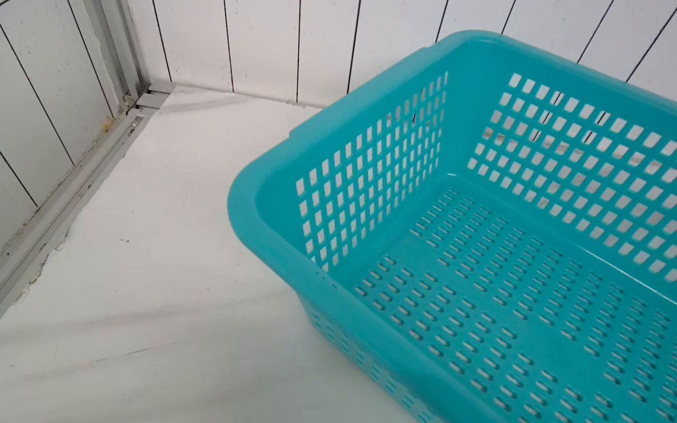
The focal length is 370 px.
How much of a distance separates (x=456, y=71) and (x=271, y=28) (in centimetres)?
19.9

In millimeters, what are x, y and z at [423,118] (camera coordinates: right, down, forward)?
(61, -62, 287)

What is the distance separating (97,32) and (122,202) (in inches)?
8.21

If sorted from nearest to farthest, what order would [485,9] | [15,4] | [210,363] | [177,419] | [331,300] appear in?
1. [331,300]
2. [177,419]
3. [210,363]
4. [15,4]
5. [485,9]

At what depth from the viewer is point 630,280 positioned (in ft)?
0.97

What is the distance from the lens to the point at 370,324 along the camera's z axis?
130 millimetres

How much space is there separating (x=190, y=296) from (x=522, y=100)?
278mm

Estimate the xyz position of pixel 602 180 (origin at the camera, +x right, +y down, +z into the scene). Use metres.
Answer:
(0.190, -0.020, 0.294)

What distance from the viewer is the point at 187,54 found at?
0.42 m

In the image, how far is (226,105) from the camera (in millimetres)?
394

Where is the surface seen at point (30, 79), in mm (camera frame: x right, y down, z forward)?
(-271, -109, 314)

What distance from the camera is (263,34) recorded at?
399mm

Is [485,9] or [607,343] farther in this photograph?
[485,9]

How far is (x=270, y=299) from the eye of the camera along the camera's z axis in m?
0.25

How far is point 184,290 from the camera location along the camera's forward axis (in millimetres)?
244

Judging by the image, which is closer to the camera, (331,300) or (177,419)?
(331,300)

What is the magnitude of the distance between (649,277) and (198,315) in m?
0.32

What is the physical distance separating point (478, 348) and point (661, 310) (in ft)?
0.48

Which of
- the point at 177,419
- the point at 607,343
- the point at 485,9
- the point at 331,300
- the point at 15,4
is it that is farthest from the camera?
the point at 485,9

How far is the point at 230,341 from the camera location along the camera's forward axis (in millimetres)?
225

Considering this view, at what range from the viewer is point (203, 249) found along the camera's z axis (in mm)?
269

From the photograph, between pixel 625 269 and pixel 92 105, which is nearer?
pixel 625 269

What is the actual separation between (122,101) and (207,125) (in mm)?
139
